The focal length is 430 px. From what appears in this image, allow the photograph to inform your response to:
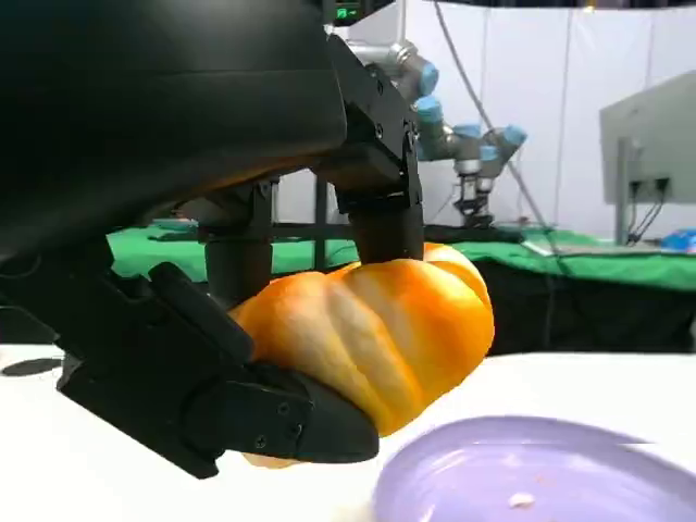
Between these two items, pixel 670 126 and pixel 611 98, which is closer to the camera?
pixel 670 126

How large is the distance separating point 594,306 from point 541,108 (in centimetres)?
157.2

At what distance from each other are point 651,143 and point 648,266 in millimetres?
729

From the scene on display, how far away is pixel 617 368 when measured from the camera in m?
0.50

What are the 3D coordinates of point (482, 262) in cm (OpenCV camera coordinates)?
(23.9, 0.0, 79.7)

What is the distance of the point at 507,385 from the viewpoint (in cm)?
44.8

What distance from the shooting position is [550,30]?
2017 millimetres

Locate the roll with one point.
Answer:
[375, 326]

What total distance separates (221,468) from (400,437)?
13.6 centimetres

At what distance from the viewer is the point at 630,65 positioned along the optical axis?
6.684 ft

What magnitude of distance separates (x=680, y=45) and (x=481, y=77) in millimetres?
958

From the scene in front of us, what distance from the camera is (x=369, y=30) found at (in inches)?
76.74

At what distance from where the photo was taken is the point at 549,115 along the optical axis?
2.06 m

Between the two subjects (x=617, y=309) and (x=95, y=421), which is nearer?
(x=95, y=421)

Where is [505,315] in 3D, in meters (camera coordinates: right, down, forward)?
(0.285, 0.101, 0.806)

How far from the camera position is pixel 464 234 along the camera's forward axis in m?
1.21

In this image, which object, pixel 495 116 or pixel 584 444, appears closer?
pixel 584 444

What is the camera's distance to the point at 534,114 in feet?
6.76
